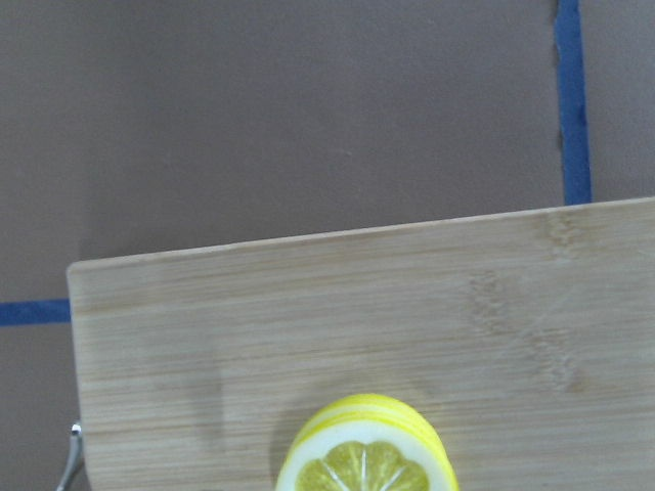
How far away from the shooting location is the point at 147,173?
199mm

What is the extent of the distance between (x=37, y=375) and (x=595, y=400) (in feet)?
0.73

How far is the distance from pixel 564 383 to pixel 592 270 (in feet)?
0.14

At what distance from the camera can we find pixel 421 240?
0.17m

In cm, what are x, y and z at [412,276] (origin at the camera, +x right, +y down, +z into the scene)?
(3.1, 1.2, 17.2)

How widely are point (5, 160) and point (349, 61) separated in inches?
6.05

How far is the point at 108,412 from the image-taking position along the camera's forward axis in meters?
0.18

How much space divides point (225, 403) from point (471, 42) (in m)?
0.17

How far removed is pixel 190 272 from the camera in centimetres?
17.9

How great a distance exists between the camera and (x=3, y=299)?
0.668 feet

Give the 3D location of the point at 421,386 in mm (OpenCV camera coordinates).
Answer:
(33, 52, 171)

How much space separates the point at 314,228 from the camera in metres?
0.19

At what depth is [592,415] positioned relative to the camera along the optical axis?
0.547 feet

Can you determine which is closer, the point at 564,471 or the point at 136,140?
the point at 564,471

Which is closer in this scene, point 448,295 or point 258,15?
point 448,295

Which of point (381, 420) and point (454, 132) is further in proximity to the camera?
point (454, 132)

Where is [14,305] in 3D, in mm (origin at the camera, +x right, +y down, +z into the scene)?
(-135, 26, 203)

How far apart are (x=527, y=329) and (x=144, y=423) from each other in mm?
146

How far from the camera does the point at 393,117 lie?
19.1cm

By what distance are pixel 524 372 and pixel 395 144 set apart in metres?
0.10

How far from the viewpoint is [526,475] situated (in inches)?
6.63
